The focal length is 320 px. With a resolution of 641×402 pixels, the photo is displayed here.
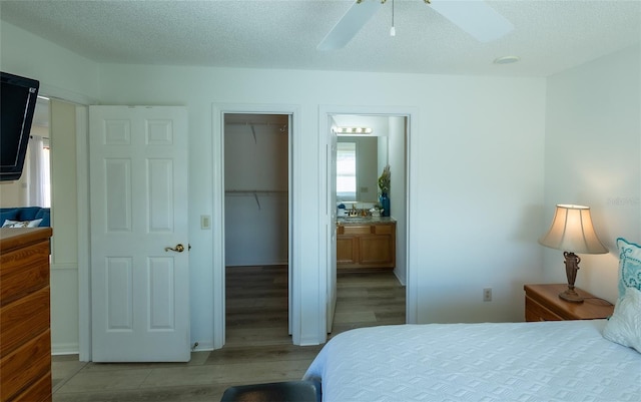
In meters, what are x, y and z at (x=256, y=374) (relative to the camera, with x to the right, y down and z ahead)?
(-0.47, 1.27, 2.36)

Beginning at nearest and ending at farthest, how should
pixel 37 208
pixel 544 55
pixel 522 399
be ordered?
pixel 522 399
pixel 544 55
pixel 37 208

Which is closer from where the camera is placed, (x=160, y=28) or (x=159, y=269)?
(x=160, y=28)

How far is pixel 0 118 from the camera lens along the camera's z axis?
1.56m

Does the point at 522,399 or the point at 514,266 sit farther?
the point at 514,266

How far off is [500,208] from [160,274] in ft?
9.67

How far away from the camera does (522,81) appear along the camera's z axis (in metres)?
2.85

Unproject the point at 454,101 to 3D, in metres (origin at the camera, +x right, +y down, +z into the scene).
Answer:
(1.17, -0.87, 2.83)

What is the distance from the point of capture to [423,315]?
291cm

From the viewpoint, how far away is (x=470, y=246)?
291cm

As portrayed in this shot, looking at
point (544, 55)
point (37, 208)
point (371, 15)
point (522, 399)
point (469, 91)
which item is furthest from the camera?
point (37, 208)

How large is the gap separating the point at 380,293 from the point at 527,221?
180 centimetres

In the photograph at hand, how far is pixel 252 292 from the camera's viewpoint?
13.3 ft

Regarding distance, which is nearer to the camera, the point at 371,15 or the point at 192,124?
the point at 371,15

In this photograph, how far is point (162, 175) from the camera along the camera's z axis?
2.49 metres

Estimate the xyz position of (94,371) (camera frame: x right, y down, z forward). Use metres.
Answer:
(-1.69, 1.28, 2.41)

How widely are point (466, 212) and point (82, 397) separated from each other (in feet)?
10.5

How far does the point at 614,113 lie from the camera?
2.20 metres

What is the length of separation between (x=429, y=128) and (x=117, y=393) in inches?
121

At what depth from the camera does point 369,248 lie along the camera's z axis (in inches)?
183

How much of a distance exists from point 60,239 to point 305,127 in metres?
2.17

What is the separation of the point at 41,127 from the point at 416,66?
617 centimetres

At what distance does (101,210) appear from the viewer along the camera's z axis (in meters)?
2.48
